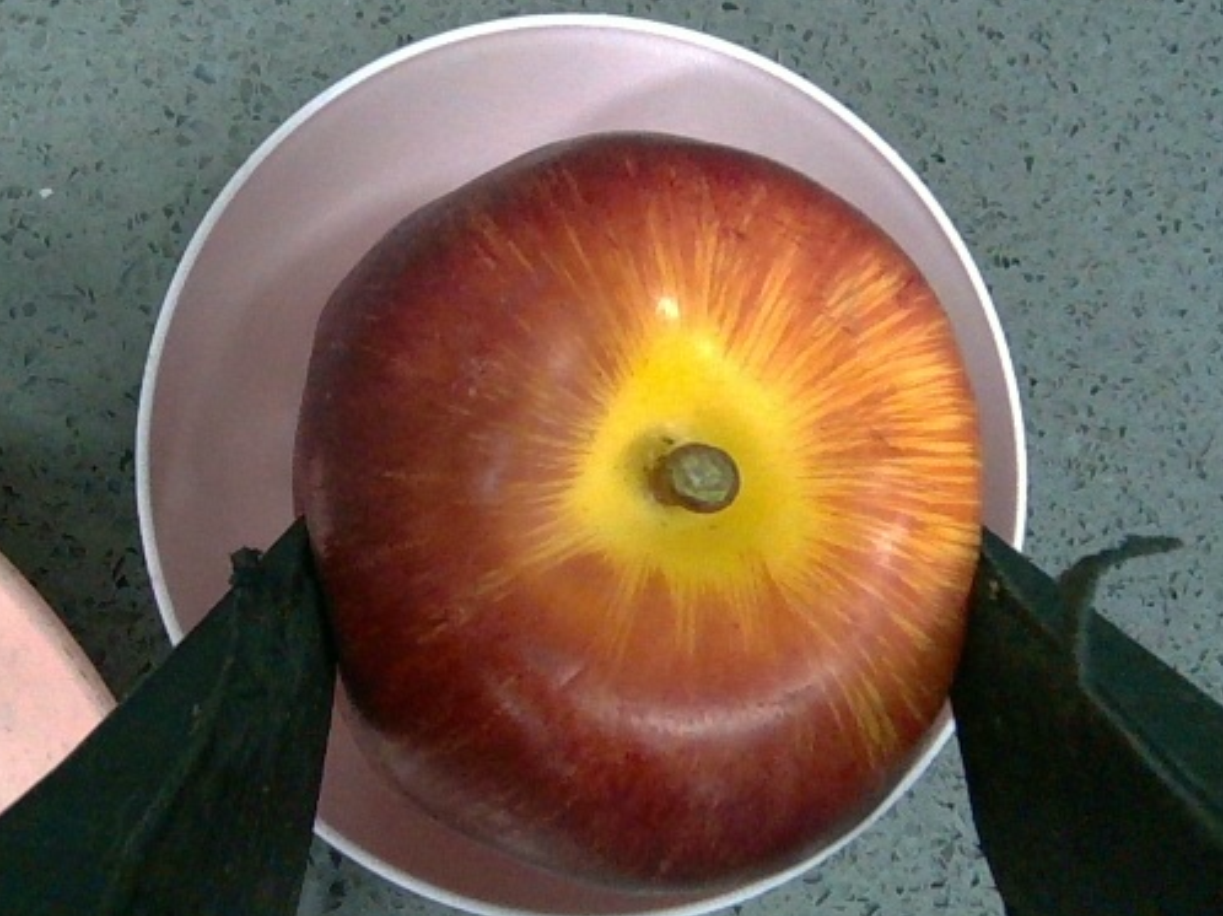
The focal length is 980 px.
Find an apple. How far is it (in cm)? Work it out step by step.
Position in the image: (639, 455)
Edges: (637, 133), (637, 887)
Apparent span = 887 − 133 = 754 px
Real span ≈ 6.9 cm
Depth = focal length × real span ÷ apparent span = 980 × 6.9 ÷ 754 = 9.0 cm
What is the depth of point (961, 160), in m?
0.193
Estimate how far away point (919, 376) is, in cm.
8.9
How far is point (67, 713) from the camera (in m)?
0.124
